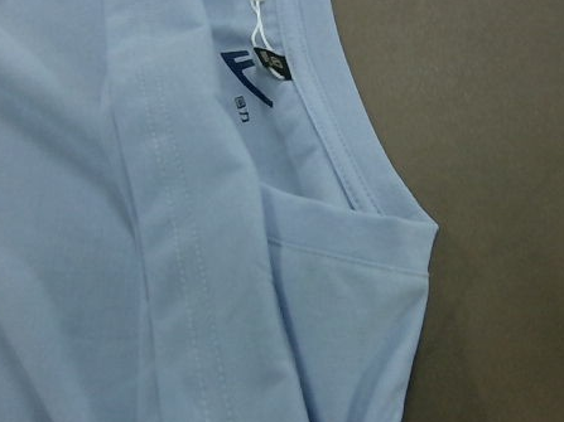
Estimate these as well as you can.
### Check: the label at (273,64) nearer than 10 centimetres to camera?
No

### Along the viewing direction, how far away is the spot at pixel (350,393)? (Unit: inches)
7.4 inches

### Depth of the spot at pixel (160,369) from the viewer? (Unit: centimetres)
19.4 centimetres

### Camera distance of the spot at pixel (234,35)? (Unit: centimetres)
25.7 centimetres

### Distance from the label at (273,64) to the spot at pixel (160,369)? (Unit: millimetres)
130 millimetres

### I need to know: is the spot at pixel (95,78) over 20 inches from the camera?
No

